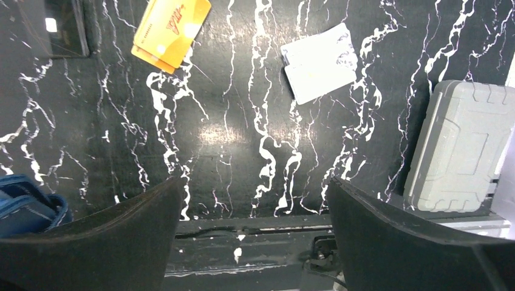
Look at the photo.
> With respect to the gripper's fingertips, which is farther: the whitish card or the grey plastic case at [467, 146]?
grey plastic case
> Moving the orange cards horizontally to reach the grey plastic case at [467, 146]: right or left?
right
> Does the orange cards need to move down or up in the image so that it reaches the grey plastic case at [467, 146]?
down
